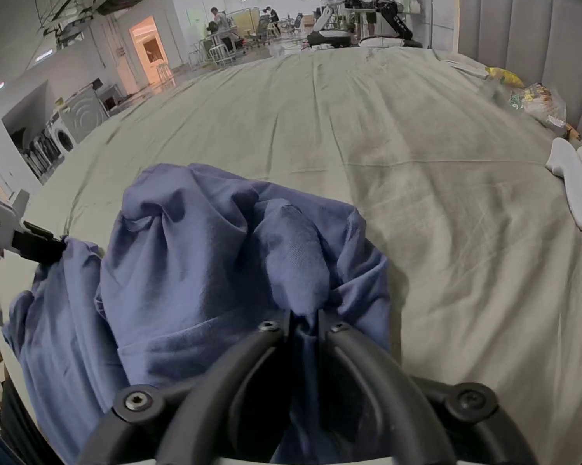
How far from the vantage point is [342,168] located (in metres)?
0.195

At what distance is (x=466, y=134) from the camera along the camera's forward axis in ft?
0.642

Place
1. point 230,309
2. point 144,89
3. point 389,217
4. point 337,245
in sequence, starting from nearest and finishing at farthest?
1. point 230,309
2. point 337,245
3. point 389,217
4. point 144,89

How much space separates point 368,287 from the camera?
0.110m

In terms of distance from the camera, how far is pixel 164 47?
13.481ft

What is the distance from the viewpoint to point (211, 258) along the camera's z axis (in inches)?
4.23

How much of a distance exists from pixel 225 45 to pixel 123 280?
5993 mm

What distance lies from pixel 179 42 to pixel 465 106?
24.118 ft

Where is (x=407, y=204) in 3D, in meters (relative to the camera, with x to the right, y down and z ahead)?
(0.092, -0.022, 0.158)

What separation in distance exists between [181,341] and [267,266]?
0.198ft

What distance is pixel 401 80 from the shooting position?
320 mm

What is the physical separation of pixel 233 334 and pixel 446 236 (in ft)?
0.498

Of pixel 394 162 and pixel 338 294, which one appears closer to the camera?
pixel 338 294

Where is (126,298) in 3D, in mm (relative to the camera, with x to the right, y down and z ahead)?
(-102, 42, 109)

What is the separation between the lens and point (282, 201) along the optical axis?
0.473ft

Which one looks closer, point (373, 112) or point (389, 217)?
point (389, 217)

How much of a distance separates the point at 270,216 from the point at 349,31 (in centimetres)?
411.8

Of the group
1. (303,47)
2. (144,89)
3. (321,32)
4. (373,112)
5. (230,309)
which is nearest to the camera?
(230,309)

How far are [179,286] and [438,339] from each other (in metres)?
0.148

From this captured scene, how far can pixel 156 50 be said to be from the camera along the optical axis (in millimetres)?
4199

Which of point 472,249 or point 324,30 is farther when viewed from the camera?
point 324,30

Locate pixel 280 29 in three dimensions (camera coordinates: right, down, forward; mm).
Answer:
(-382, -5395, 4200)

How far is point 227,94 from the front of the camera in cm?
41.5
